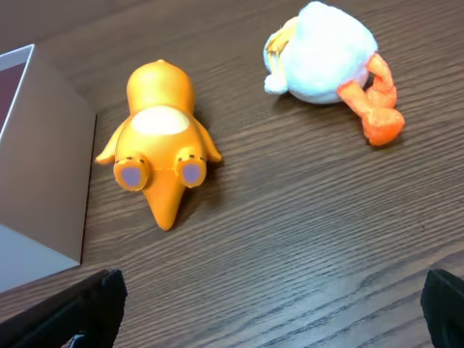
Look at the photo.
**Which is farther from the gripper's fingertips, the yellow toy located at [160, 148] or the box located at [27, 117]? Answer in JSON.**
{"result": "box"}

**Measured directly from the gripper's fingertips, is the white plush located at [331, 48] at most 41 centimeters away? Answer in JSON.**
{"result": true}

